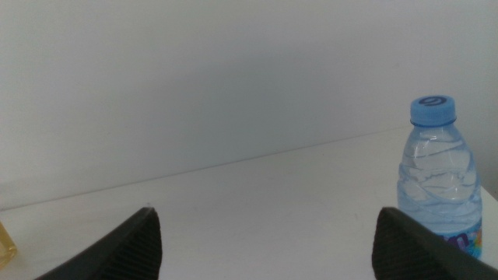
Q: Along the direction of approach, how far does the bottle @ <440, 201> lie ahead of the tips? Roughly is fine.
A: Estimated 14 centimetres.
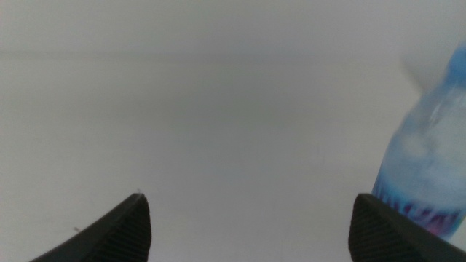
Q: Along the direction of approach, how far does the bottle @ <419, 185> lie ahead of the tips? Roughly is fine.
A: Estimated 10 centimetres.
